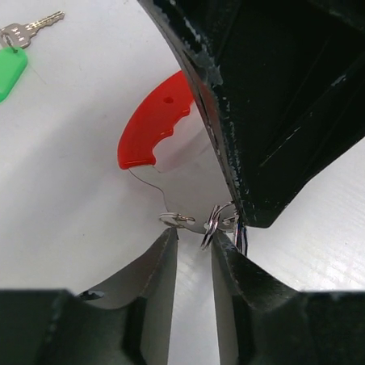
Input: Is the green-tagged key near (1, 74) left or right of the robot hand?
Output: Left.
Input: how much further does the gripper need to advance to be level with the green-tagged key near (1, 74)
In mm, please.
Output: 127 mm.
